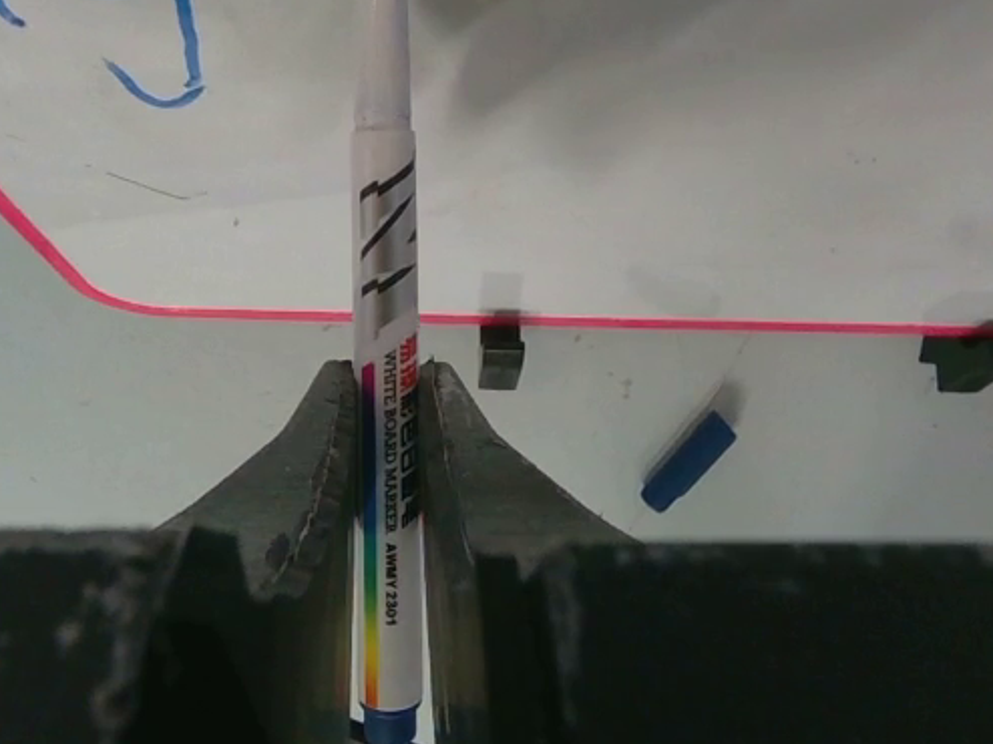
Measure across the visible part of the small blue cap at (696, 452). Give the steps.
Physical size ≈ 4.2 cm
Edge pixels: (647, 505), (726, 422)
Size in pixels = √((726 - 647)² + (505 - 422)²) = 115 px
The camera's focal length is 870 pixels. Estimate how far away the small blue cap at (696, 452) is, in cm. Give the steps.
Depth = focal length · physical size / size in pixels = 870 · 4.2 / 115 = 31.8 cm
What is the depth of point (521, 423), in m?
0.313
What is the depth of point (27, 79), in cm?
16.9
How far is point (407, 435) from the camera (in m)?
0.125
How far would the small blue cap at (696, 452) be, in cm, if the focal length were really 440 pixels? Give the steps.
Depth = focal length · physical size / size in pixels = 440 · 4.2 / 115 = 16.1 cm
